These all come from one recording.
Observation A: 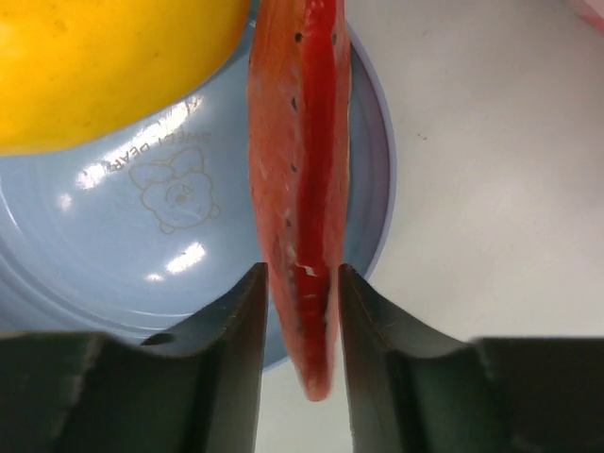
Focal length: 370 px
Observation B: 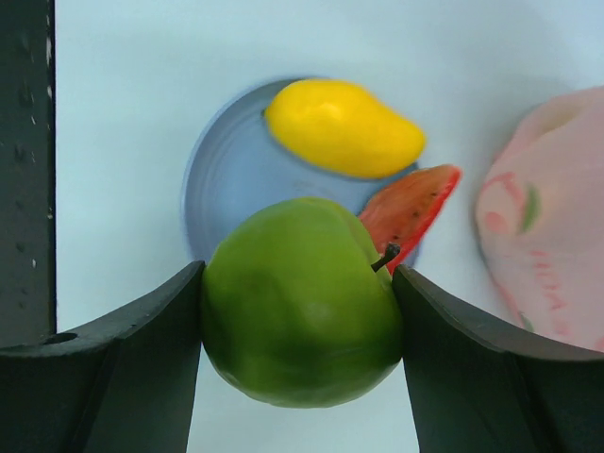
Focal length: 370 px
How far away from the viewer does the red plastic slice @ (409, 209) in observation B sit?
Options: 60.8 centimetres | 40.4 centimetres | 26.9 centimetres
26.9 centimetres
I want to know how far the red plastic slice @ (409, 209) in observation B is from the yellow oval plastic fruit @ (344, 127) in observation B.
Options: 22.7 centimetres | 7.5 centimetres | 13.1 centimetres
7.5 centimetres
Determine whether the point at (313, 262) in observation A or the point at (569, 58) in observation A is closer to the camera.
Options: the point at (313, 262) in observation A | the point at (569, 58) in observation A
the point at (313, 262) in observation A
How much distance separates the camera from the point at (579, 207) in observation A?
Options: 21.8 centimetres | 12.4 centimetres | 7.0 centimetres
21.8 centimetres
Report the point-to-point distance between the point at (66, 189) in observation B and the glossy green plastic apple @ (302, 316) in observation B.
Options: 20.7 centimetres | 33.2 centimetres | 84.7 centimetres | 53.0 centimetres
20.7 centimetres
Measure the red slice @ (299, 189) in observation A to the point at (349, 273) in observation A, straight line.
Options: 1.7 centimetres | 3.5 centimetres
3.5 centimetres
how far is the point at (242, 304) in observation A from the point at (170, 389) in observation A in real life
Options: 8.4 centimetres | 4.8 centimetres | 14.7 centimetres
4.8 centimetres
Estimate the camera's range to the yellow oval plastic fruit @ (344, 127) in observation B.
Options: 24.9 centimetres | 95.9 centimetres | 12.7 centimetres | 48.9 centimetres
24.9 centimetres
